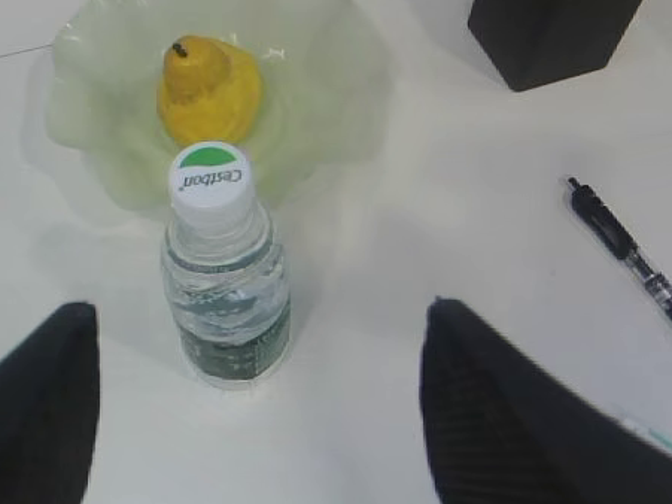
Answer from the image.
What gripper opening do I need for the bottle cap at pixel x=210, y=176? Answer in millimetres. 30mm
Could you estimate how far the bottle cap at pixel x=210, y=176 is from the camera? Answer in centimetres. 26.9cm
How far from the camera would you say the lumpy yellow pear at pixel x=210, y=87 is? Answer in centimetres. 44.1cm
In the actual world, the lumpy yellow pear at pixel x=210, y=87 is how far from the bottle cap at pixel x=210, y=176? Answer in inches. 7.0in
